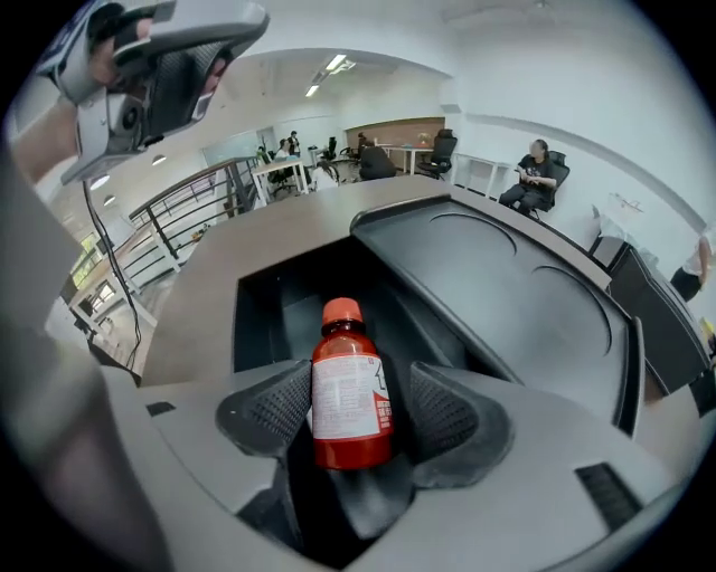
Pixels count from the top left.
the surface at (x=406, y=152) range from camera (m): 3.99
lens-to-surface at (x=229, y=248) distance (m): 0.31
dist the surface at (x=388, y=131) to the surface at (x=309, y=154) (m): 3.69
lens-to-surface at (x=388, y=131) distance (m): 4.15
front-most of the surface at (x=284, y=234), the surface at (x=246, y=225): surface at (x=284, y=234)
